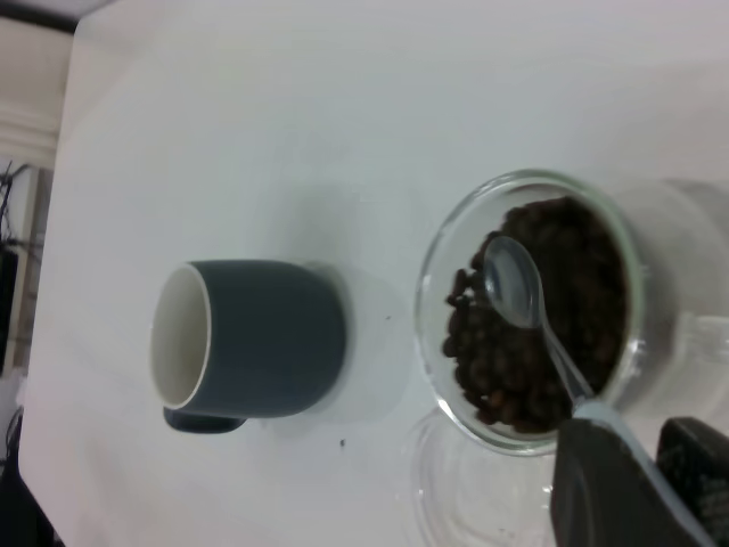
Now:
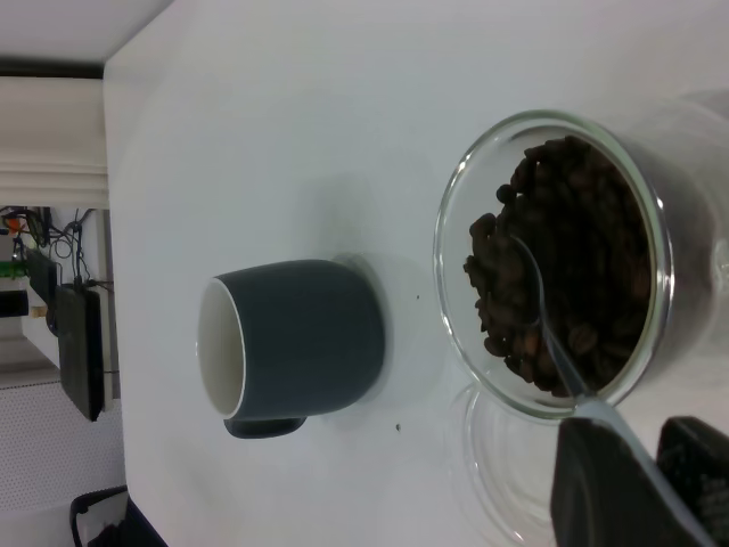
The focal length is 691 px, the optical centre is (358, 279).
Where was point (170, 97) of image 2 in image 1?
[148, 70]
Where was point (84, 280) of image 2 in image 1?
[5, 238]
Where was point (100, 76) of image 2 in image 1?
[72, 32]
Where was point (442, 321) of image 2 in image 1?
[413, 347]
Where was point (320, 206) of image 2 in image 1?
[298, 211]
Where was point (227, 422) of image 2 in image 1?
[168, 412]
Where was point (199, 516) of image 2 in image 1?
[99, 503]
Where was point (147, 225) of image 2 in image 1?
[96, 194]
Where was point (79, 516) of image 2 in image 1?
out of view
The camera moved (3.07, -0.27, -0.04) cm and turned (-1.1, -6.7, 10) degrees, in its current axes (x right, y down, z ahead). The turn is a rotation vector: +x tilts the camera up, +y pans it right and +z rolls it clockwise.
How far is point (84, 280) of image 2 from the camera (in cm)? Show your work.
In image 1: (5, 238)
Lens distortion: small
Without the rotation = (5, 238) rotated by (1.1, 6.7, -10) degrees = (98, 279)
Disparity in x = 98 − 84 = 14 px
Pixels from centre = 98 − 358 = -260 px
Depth = (focal length × move right − pixels from centre × move ahead) ÷ disparity = (691 × 3.07 − (-260) × (-0.04)) ÷ 14 = (2121.37 − 10.4) ÷ 14 = 2110.97 ÷ 14 = 150.8 cm
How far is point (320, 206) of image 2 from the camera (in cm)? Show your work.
In image 1: (298, 211)
Lens distortion: small
Without the rotation = (298, 211) rotated by (1.1, 6.7, -10) degrees = (366, 202)
Disparity in x = 366 − 320 = 46 px
Pixels from centre = 366 − 358 = 8 px
Depth = (focal length × move right − pixels from centre × move ahead) ÷ disparity = (691 × 3.07 − 8 × (-0.04)) ÷ 46 = (2121.37 − (-0.32)) ÷ 46 = 2121.69 ÷ 46 = 46.1 cm
